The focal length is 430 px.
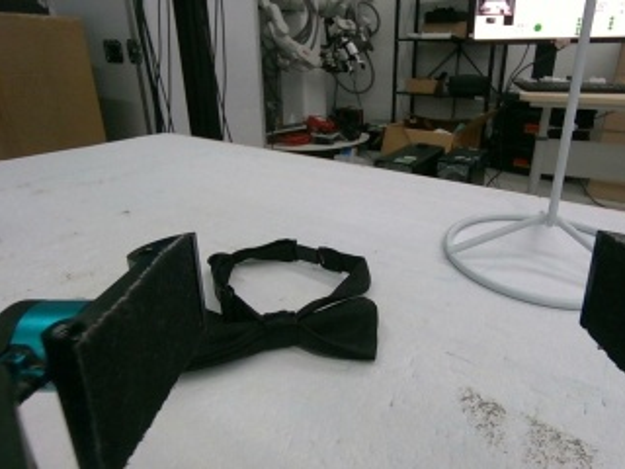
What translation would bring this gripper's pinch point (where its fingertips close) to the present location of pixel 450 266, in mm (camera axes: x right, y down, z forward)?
(73, 15, 164)

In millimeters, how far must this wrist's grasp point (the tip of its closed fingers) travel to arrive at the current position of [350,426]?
85

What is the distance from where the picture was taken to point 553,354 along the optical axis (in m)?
0.193

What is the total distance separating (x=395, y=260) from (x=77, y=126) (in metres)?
1.993

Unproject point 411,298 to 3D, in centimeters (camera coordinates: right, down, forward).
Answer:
(5.8, 3.7, 24.3)

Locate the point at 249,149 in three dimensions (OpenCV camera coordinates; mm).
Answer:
(-87, -119, 604)

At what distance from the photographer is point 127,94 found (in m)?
2.217

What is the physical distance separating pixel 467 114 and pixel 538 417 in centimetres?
324.9

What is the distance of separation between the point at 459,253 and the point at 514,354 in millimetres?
106

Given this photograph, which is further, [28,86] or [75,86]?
[75,86]

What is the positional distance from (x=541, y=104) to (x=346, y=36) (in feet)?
6.917

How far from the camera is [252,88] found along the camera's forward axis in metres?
2.551

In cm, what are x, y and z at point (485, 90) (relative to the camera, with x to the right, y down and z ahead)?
(115.9, -96.2, 274.4)

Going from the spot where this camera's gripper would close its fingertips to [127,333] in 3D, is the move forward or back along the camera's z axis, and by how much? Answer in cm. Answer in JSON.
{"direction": "back", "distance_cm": 4.6}

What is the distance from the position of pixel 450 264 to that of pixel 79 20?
207.4 centimetres

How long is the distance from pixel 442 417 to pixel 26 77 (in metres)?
2.056

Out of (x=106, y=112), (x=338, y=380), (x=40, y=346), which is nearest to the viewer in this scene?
(x=40, y=346)

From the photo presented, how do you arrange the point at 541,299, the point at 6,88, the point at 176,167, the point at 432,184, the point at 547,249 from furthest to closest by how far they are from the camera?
1. the point at 6,88
2. the point at 176,167
3. the point at 432,184
4. the point at 547,249
5. the point at 541,299

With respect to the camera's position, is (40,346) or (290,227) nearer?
(40,346)

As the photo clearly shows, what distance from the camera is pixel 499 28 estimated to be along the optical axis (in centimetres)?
150.2

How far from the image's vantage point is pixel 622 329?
0.267 ft

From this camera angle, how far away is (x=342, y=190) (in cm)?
42.5

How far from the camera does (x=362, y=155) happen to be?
3089mm

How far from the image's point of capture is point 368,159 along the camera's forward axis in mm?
2914

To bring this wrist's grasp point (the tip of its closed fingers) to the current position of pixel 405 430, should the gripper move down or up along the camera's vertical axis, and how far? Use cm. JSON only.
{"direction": "down", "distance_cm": 6.9}

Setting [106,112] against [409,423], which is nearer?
[409,423]

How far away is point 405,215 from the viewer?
1.175 feet
